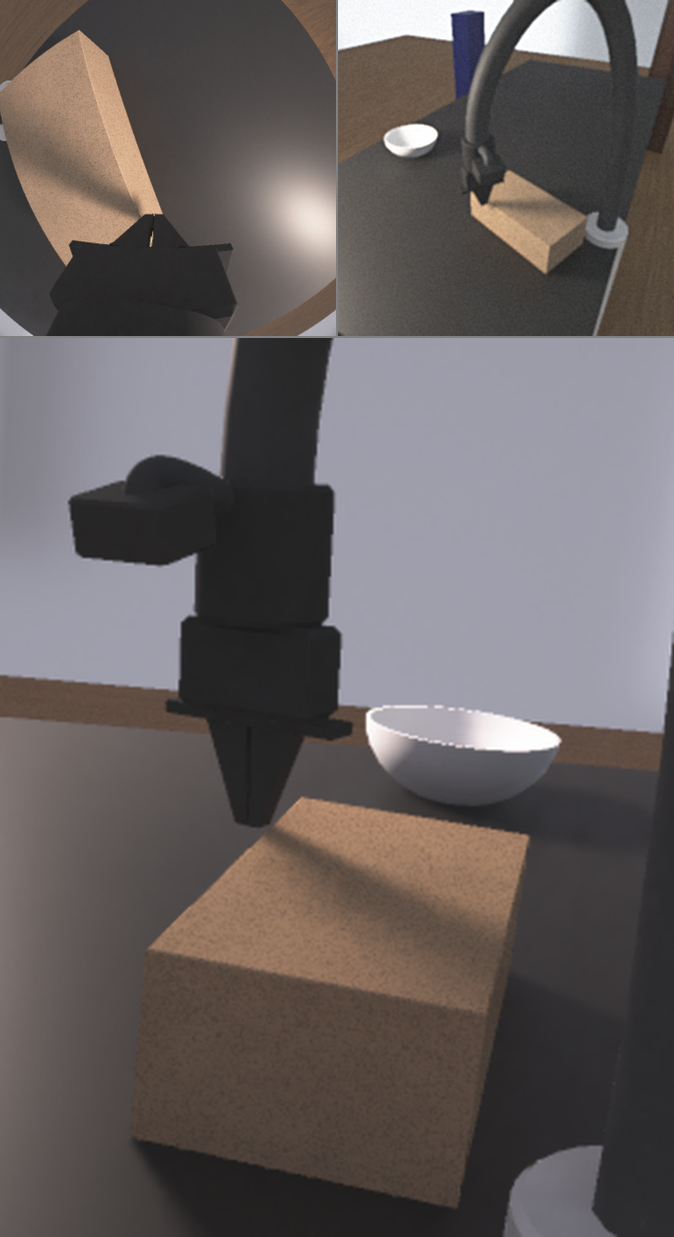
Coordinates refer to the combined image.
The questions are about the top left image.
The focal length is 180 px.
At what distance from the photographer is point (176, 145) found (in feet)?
0.61

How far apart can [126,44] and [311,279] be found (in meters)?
0.53

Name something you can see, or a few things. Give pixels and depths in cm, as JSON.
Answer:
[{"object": "box", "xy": [75, 146], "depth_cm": 12.0}]

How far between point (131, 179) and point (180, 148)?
71 mm

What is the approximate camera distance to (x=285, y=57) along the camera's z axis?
0.499 feet

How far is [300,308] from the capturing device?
130.4 centimetres

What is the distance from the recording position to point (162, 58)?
0.540ft

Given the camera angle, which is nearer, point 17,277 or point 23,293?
point 17,277

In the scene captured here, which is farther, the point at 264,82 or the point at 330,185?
the point at 330,185

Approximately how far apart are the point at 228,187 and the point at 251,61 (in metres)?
0.15

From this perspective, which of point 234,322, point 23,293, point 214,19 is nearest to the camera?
point 214,19

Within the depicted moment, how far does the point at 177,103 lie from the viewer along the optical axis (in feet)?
0.58

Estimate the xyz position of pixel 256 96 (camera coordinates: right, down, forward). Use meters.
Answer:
(0.099, -0.080, 0.169)

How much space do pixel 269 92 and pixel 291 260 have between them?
27.1cm

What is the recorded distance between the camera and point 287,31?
0.465ft

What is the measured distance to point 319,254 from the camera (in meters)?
0.22

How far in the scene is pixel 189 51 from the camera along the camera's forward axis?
0.16 m

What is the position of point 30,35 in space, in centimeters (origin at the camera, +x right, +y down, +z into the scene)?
(-101.0, -97.4, 74.0)
